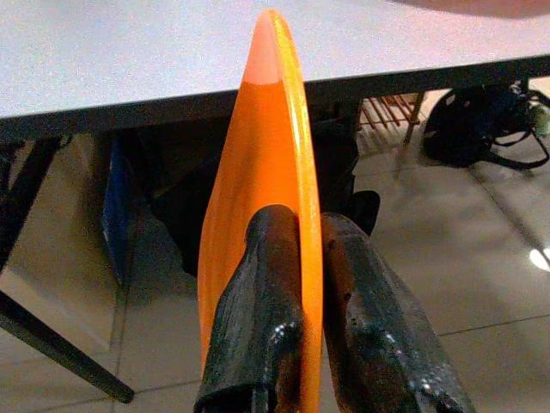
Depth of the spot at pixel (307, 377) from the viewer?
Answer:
6.4 centimetres.
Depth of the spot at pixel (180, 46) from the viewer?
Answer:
25.1 centimetres.
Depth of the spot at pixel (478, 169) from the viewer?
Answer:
111.6 centimetres.
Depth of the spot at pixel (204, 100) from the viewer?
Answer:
20.7 centimetres.
